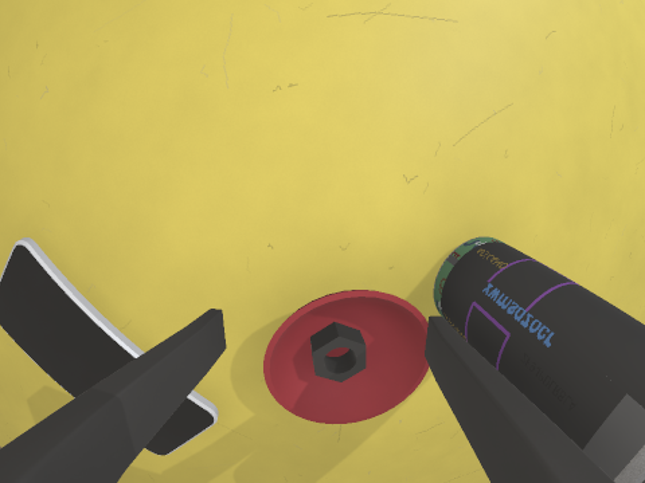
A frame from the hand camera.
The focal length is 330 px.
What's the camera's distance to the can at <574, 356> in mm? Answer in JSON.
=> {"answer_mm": 72}
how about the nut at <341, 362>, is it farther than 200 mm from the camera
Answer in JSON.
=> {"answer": false}
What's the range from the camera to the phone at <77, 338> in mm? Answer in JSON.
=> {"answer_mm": 140}
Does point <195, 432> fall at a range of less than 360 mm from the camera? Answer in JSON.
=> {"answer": true}
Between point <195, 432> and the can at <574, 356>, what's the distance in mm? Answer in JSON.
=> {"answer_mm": 200}
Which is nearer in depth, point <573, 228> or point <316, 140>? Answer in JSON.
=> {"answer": "point <316, 140>"}
